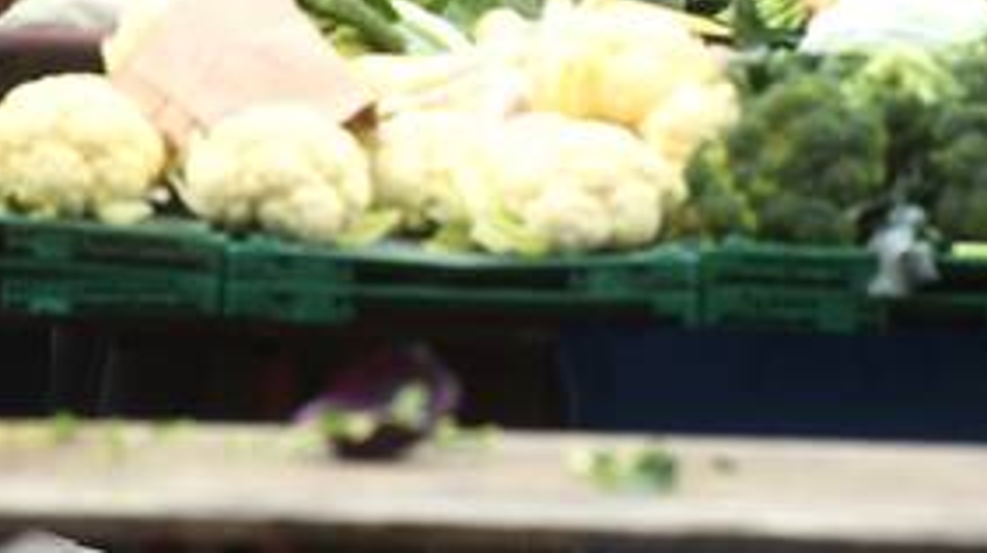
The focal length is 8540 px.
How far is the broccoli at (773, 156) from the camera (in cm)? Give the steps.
Endpoints: (690, 167), (890, 167)
True size ≈ 18.7 cm
Size in pixels = 890 - 690 = 200 px
Depth = focal length * true size / size in pixels = 8540 * 18.7 / 200 = 798.5 cm
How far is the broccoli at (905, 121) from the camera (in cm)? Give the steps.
Endpoints: (905, 49), (906, 196)
True size ≈ 14.4 cm
Size in pixels = sqrt((906 - 905)^2 + (196 - 49)^2) = 147 px
Depth = focal length * true size / size in pixels = 8540 * 14.4 / 147 = 836.6 cm
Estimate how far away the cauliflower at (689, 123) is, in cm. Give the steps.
Endpoints: (658, 152), (730, 80)
True size ≈ 10.1 cm
Size in pixels = sqrt((730 - 658)^2 + (152 - 80)^2) = 102 px
Depth = focal length * true size / size in pixels = 8540 * 10.1 / 102 = 845.6 cm
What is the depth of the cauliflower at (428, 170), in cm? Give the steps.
Endpoints: (376, 126), (500, 126)
True size ≈ 12.3 cm
Size in pixels = 500 - 376 = 124 px
Depth = focal length * true size / size in pixels = 8540 * 12.3 / 124 = 847.1 cm
